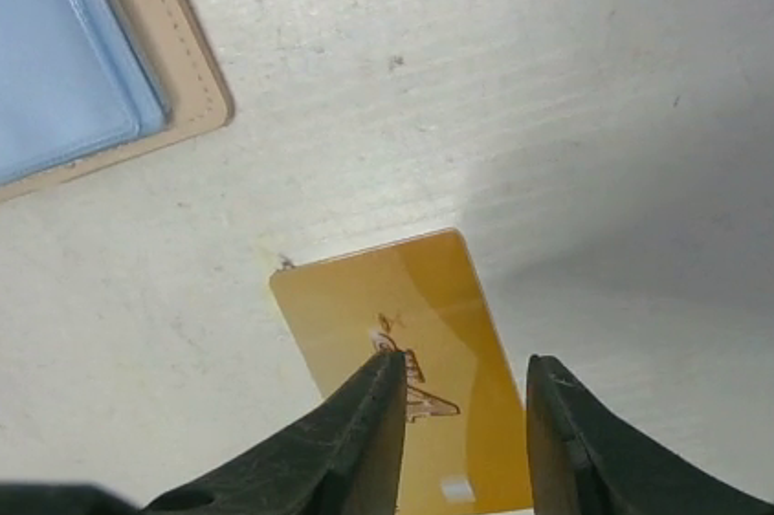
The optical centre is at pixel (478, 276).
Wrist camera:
Locate the gold credit card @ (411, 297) in 3D relative to the camera. Output x, y, z in inches, where the axes are x right, y forward, z up. Answer: (-0.7, 7.1, -0.2)
